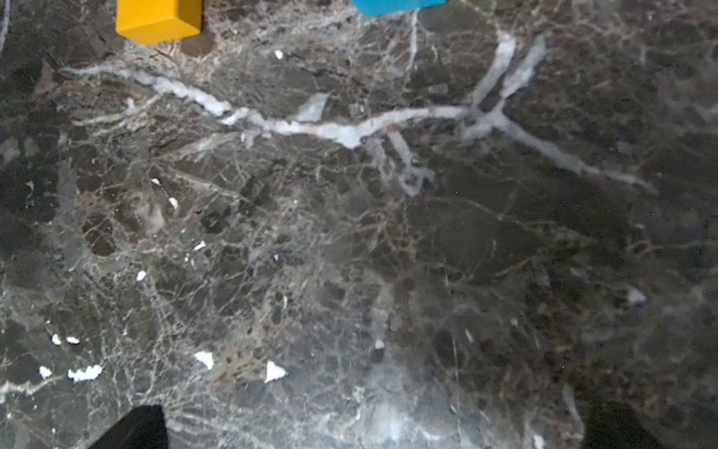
Q: how far away is pixel (60, 239) from the camera in this shot
(in mm)
A: 202
Q: Next, the distance between pixel (60, 239) and pixel (487, 352). (in mm)
A: 177
Q: Please determine whether pixel (356, 19) is closer to the camera than pixel (587, 254). (yes/no)
A: No
Q: Which lies at a shorter distance from the camera: pixel (632, 130) or pixel (224, 137)?
A: pixel (632, 130)
